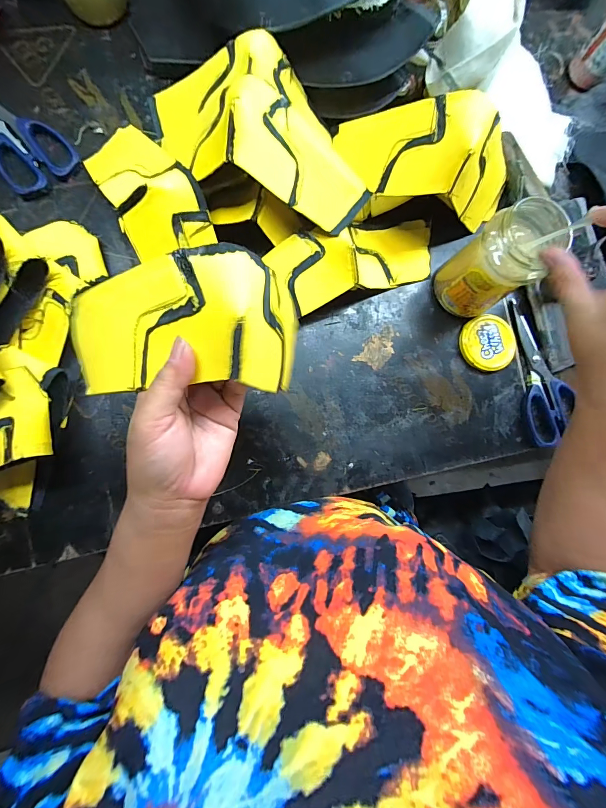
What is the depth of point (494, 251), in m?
0.347
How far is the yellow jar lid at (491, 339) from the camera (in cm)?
44.6
